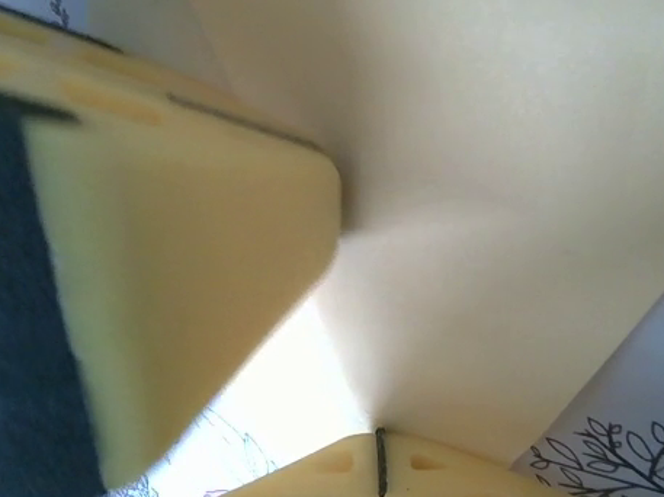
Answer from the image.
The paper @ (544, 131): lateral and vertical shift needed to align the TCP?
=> Shift it 1.7 cm right and 5.7 cm up.
